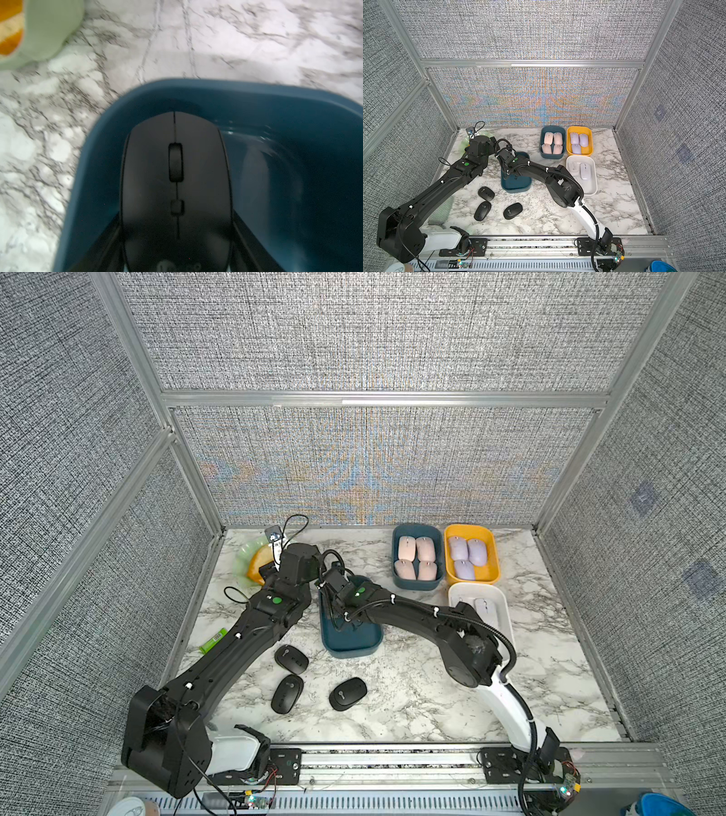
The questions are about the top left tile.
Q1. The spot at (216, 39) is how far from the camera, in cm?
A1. approximately 16.1 cm

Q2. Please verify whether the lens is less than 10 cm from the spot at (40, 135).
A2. no

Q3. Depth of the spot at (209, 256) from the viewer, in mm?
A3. approximately 68 mm

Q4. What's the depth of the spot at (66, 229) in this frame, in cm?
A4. approximately 7.6 cm

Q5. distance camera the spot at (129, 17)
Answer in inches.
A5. approximately 6.8 in

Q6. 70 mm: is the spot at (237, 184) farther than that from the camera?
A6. yes

